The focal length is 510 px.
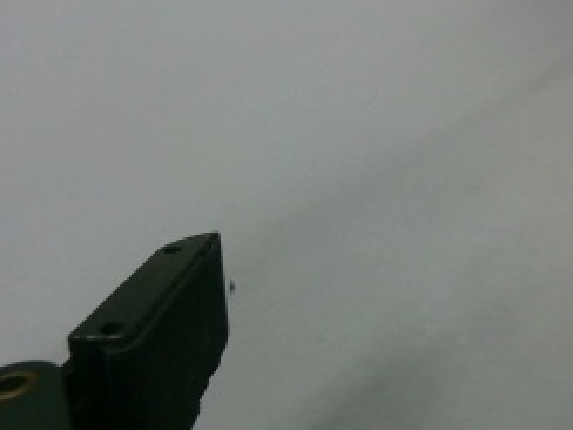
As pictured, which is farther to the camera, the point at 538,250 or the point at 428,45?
the point at 428,45

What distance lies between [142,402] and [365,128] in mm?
138

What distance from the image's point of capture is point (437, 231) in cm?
15.6

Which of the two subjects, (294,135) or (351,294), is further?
(294,135)

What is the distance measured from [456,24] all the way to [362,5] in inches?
1.71

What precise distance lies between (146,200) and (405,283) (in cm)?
9.5

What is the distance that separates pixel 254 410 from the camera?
0.138 metres

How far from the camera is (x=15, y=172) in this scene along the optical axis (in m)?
0.207

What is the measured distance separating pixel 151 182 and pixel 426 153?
98 mm

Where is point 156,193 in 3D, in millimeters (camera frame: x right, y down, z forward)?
(-45, -7, 188)

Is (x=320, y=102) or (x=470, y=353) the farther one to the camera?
(x=320, y=102)

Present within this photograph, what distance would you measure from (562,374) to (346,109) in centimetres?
11.8

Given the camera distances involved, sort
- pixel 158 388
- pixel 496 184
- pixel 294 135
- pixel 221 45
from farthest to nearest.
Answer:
pixel 221 45
pixel 294 135
pixel 496 184
pixel 158 388

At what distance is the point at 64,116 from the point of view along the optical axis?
0.220 m

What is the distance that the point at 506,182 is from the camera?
0.161 m

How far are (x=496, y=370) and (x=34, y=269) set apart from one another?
5.87 inches

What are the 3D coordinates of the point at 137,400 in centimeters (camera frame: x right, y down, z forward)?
(-1.9, 2.4, 7.0)

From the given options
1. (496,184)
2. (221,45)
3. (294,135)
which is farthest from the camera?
(221,45)

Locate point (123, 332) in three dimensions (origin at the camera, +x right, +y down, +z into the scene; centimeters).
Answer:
(-2.1, 1.5, 7.0)

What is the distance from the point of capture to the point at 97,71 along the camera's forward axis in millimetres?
233

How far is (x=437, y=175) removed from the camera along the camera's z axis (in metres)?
0.168

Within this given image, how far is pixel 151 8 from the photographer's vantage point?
0.830 ft

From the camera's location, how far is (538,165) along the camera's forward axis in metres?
0.162
